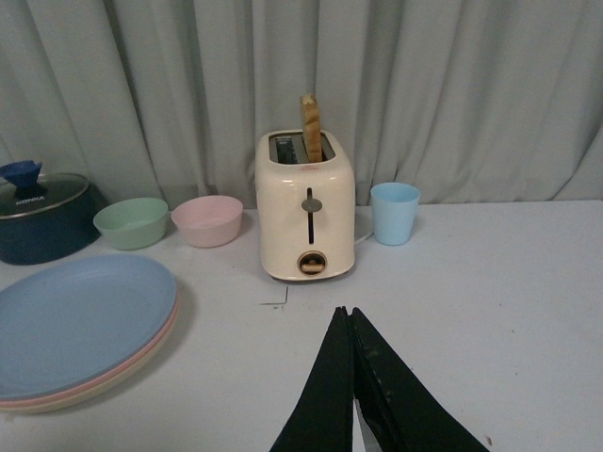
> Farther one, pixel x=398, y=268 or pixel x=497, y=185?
Pixel x=497, y=185.
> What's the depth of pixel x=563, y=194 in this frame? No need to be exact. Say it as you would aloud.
Seventy-two centimetres.
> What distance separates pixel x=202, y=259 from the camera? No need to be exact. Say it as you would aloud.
Fifty-nine centimetres.
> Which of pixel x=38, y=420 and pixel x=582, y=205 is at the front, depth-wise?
Pixel x=38, y=420.
